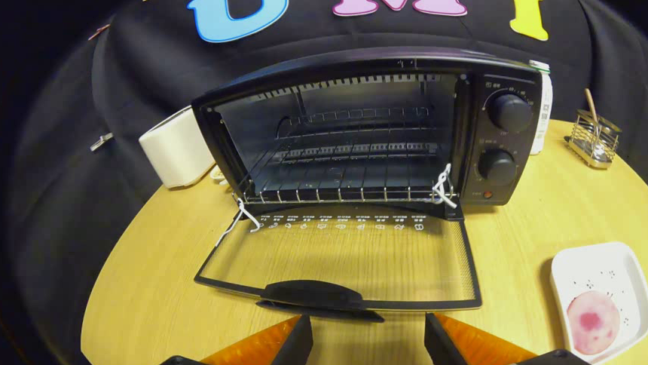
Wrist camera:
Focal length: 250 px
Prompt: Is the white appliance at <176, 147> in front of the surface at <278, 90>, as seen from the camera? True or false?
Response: False.

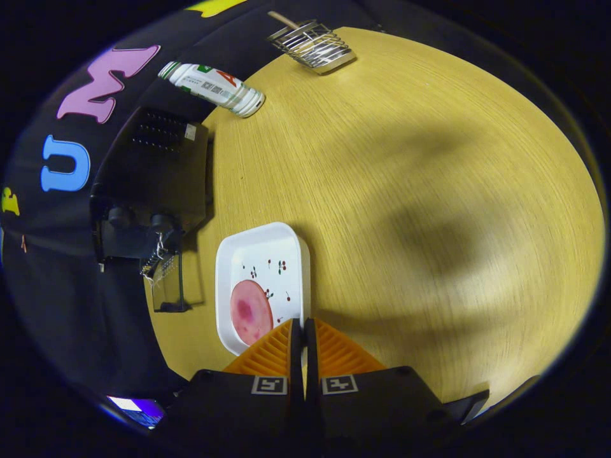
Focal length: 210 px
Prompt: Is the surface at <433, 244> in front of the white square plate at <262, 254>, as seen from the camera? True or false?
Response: True.

